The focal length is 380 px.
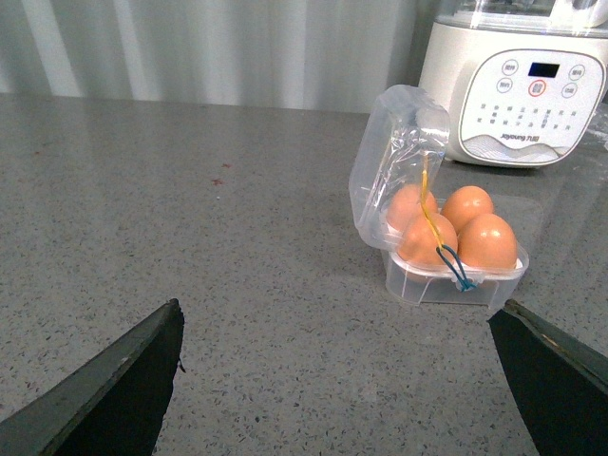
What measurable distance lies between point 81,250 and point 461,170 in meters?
0.458

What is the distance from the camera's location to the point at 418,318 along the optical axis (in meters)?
0.264

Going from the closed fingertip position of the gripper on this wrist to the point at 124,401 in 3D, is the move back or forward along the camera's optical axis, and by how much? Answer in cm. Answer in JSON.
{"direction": "back", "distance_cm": 2.9}

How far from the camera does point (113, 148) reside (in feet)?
1.689

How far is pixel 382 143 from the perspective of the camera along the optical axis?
0.754 feet

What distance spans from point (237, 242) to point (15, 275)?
169 millimetres

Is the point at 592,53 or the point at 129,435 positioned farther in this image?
the point at 592,53

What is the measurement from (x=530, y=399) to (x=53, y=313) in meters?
0.278

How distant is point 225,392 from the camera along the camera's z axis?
20.9 cm

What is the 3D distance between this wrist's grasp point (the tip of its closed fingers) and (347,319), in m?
0.164

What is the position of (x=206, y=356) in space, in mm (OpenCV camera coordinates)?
(-59, 75, 229)

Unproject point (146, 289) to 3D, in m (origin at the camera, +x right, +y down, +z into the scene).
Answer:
(-0.116, 0.041, 0.278)

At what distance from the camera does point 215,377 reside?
0.712ft

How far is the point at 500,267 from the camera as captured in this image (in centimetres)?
25.8

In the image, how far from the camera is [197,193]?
1.353ft

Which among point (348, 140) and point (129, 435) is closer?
point (129, 435)

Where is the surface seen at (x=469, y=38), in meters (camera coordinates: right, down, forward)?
(0.194, -0.228, 0.439)

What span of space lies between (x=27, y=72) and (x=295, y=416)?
0.816m

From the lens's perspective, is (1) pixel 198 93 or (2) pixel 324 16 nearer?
(2) pixel 324 16

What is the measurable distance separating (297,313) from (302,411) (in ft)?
0.240

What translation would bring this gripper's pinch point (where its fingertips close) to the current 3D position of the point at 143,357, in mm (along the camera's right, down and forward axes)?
(-42, 4, -23)

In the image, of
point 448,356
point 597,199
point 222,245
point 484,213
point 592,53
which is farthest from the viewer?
point 597,199

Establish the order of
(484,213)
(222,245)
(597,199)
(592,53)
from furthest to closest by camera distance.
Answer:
(597,199) → (592,53) → (222,245) → (484,213)

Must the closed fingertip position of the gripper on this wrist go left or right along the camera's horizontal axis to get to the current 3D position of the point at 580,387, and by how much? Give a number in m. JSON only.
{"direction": "right", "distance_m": 0.045}

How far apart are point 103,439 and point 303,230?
296 mm

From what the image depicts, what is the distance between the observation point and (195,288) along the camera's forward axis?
0.924 feet

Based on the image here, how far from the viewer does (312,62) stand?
2.222 ft
